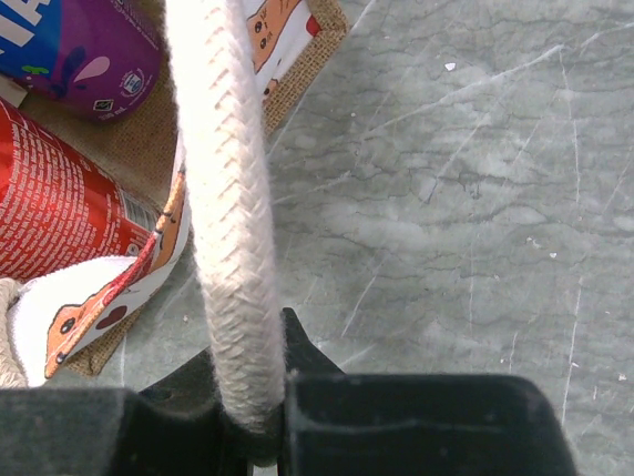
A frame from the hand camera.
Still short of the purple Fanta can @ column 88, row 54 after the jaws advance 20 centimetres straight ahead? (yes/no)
no
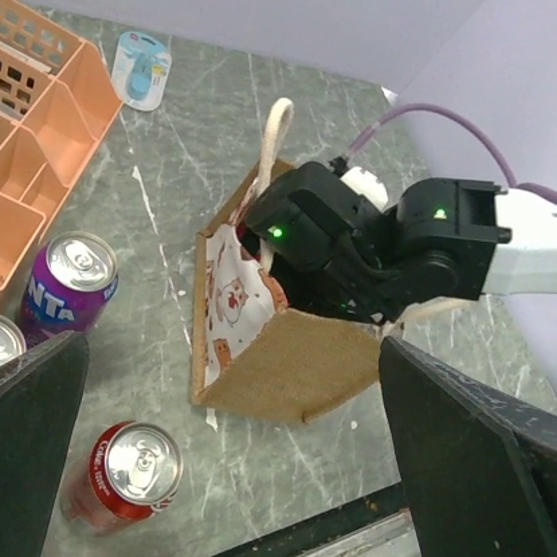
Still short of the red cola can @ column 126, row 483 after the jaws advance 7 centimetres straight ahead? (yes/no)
no
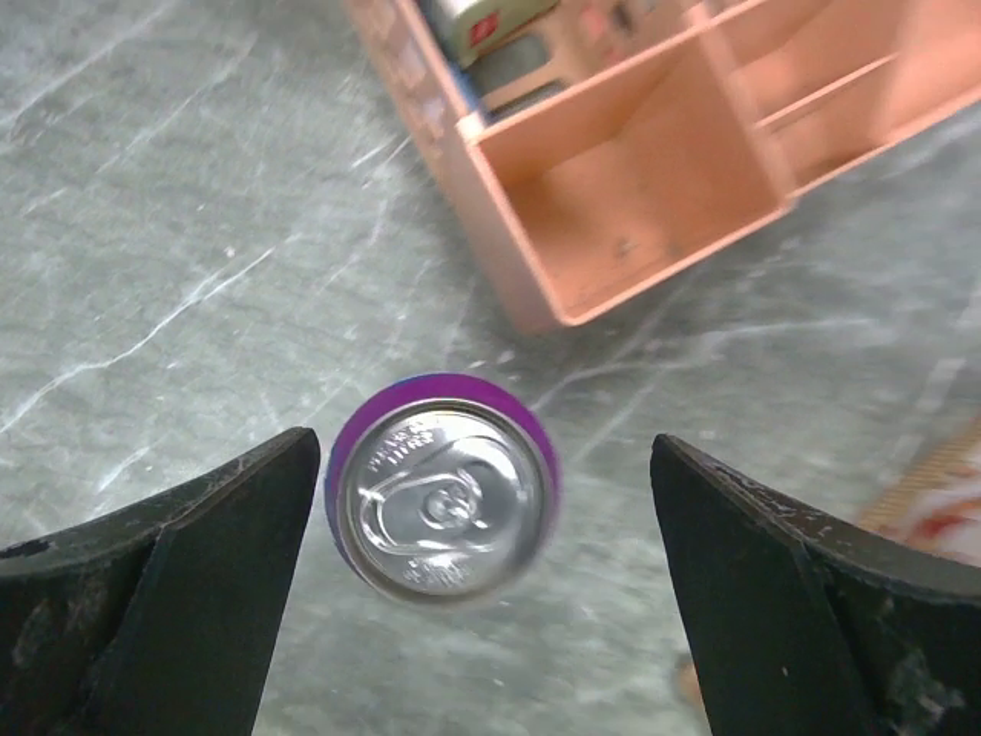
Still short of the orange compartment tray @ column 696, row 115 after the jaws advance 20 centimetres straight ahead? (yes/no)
no
